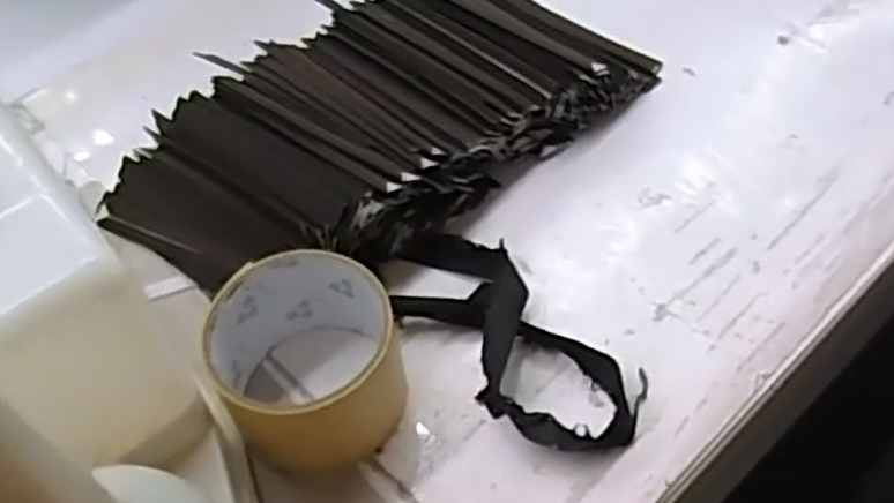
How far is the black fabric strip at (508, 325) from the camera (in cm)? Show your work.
Edges: (404, 244), (624, 446)
Physical size: about 14.8 cm
Size in pixels = sqrt((624 - 404)^2 + (446 - 244)^2) = 299 px
Focal length: about 870 px
Distance = focal length * physical size / size in pixels = 870 * 14.8 / 299 = 43.1 cm
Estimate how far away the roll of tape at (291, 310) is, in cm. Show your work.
Edges: (304, 249), (304, 471)
Physical size: about 10.4 cm
Size in pixels = 471 - 249 = 222 px
Distance = focal length * physical size / size in pixels = 870 * 10.4 / 222 = 40.8 cm
